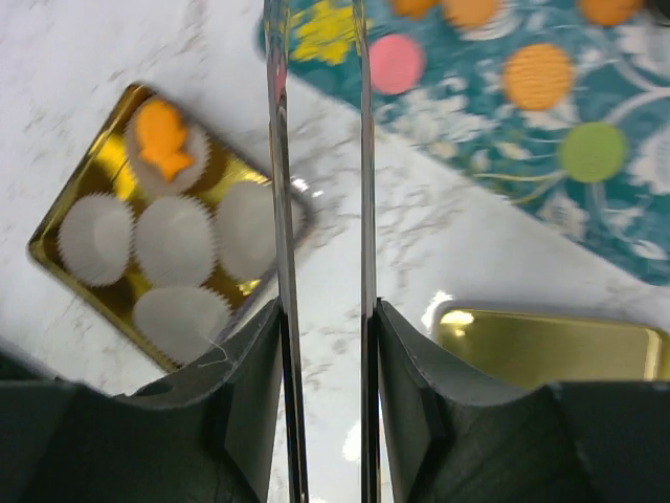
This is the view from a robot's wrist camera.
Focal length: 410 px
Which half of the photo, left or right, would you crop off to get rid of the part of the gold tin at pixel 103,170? Left
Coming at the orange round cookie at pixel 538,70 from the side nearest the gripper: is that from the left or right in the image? Left
